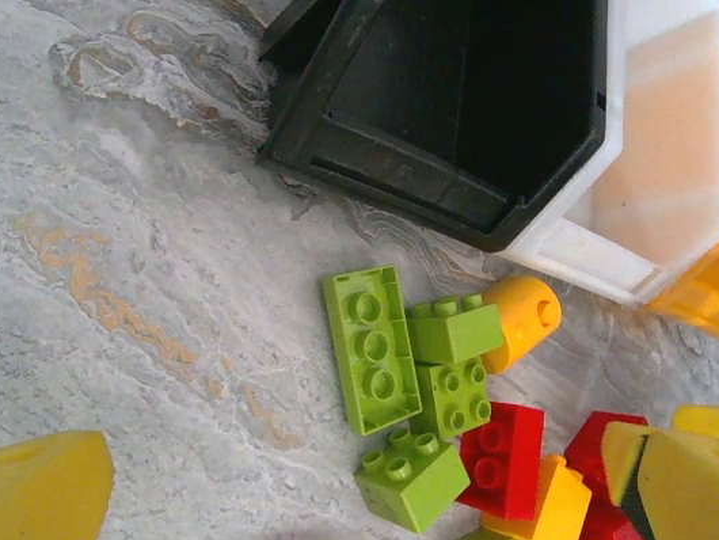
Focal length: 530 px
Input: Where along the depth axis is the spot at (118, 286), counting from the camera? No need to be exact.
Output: Roughly 7 inches.
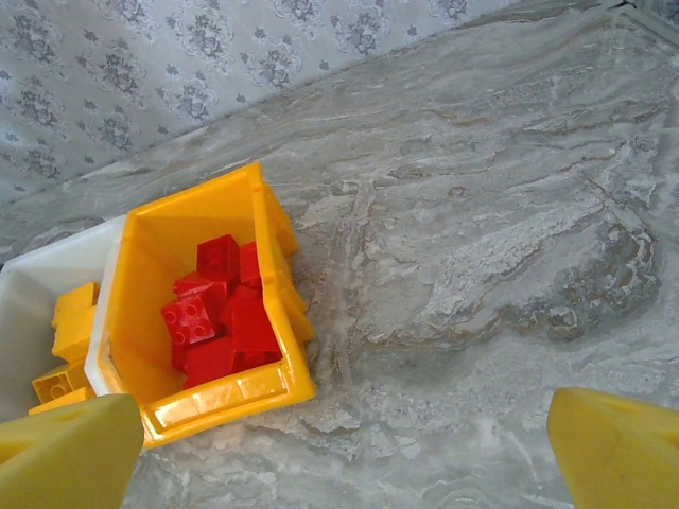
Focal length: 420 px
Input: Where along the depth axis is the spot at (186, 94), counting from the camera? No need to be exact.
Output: Roughly 21 inches.
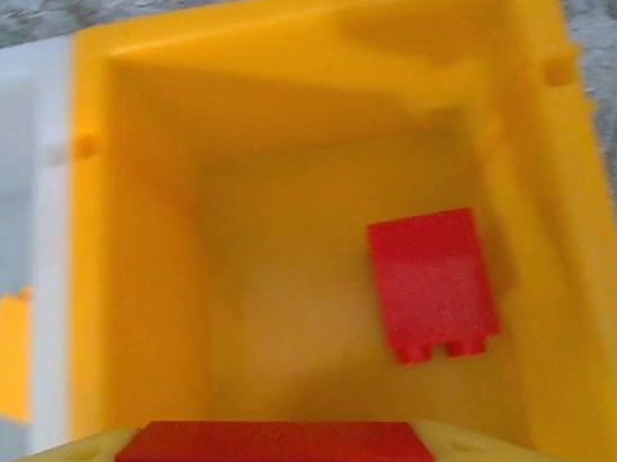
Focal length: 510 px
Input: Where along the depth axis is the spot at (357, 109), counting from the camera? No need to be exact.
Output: Roughly 7 inches.
